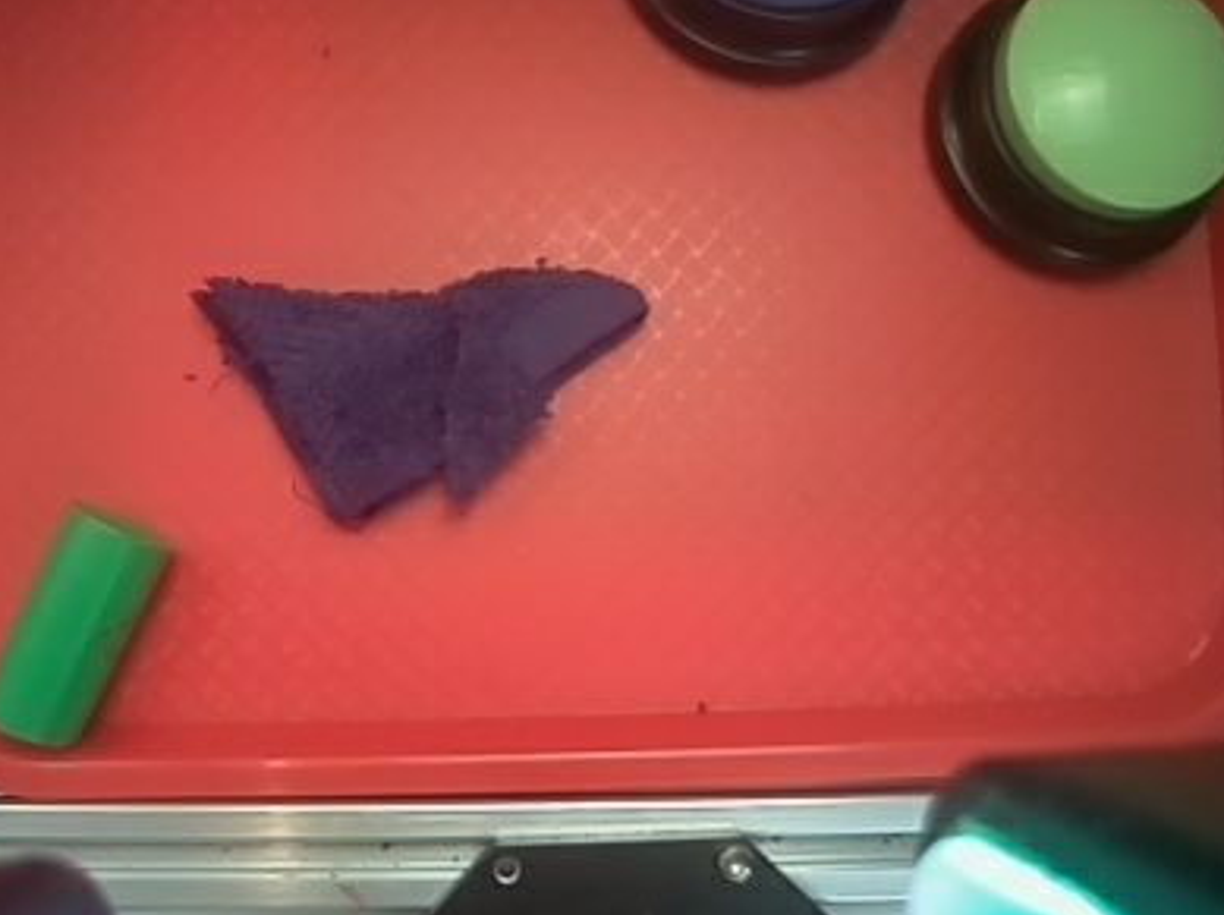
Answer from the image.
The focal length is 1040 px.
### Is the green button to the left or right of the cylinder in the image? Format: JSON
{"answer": "right"}

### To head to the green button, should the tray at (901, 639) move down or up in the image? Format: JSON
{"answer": "up"}

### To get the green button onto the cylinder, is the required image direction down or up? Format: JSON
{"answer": "down"}

